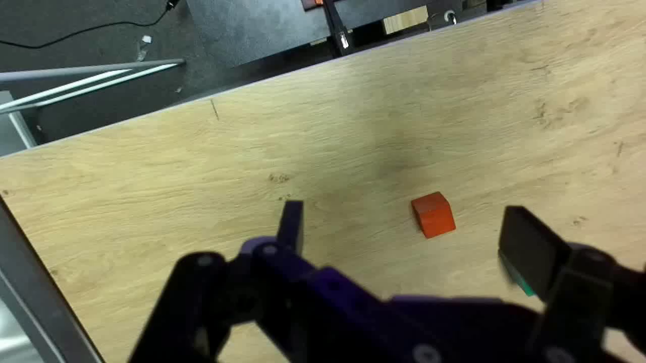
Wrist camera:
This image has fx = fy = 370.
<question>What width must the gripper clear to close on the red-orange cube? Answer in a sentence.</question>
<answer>Width-wise, the red-orange cube comes in at 4.1 cm.</answer>
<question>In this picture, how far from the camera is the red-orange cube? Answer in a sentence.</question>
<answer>The z-distance from the camera to the red-orange cube is 45.4 cm.</answer>
